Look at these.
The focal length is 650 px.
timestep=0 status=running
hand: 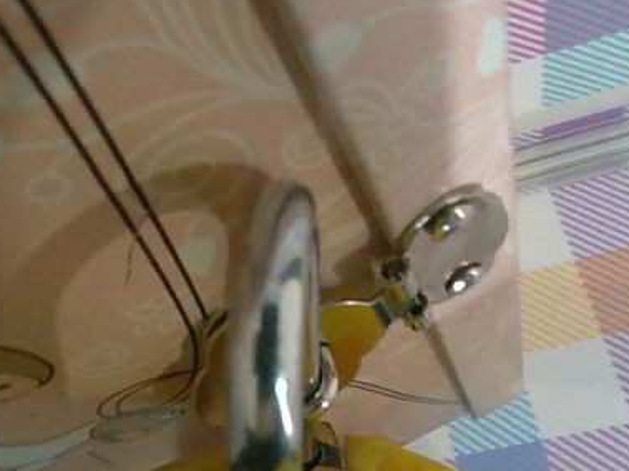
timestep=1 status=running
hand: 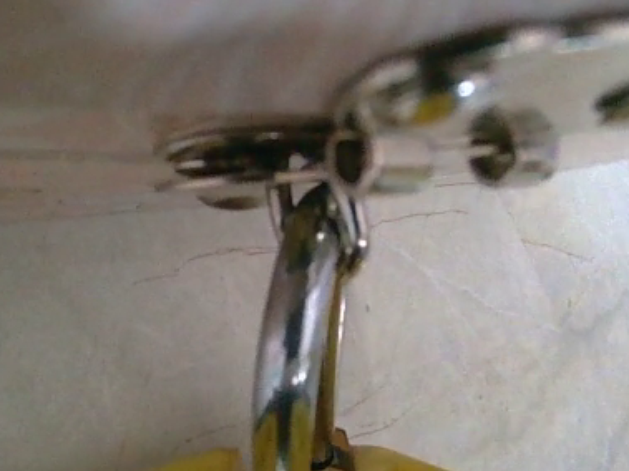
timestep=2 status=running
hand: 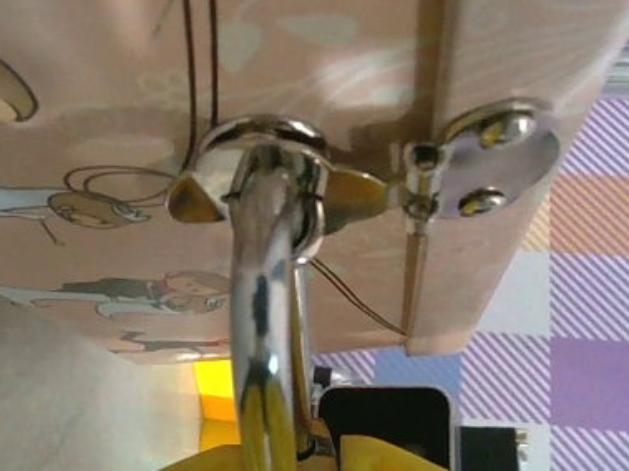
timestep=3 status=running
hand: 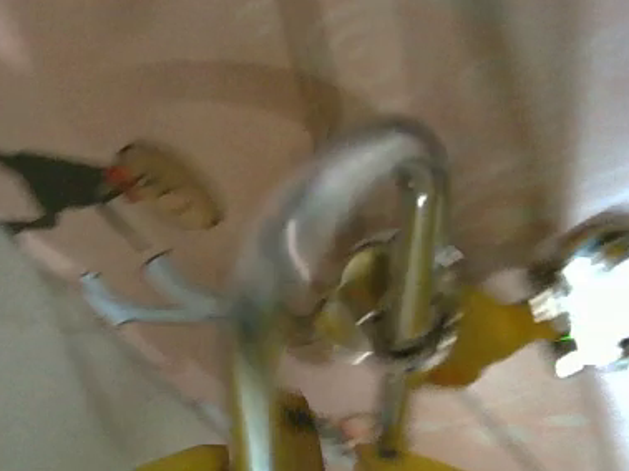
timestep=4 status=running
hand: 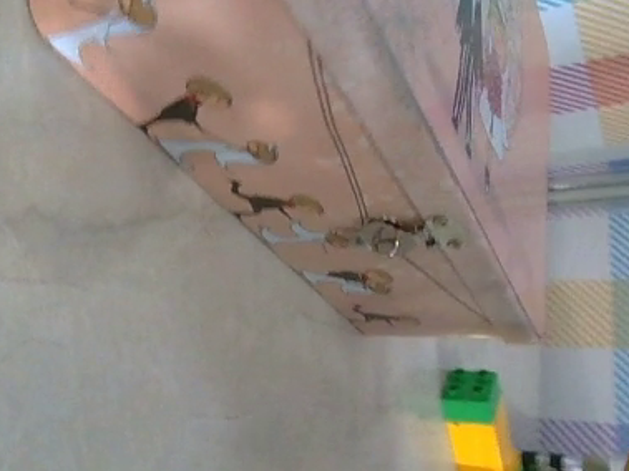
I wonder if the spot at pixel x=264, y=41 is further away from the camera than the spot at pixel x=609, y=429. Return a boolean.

False

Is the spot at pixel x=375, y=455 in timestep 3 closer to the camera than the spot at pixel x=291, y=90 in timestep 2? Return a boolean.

False

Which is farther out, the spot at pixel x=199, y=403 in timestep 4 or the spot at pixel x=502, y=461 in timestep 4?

spot at pixel x=502, y=461 in timestep 4

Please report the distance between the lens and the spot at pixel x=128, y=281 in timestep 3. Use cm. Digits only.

11.0

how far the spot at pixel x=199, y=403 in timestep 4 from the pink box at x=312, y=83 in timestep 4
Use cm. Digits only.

11.4

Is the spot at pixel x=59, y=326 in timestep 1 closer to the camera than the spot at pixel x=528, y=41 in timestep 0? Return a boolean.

True

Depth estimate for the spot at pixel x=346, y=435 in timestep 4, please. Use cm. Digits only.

31.1

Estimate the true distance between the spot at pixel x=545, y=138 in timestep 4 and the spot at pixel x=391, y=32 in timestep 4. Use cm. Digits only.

20.9

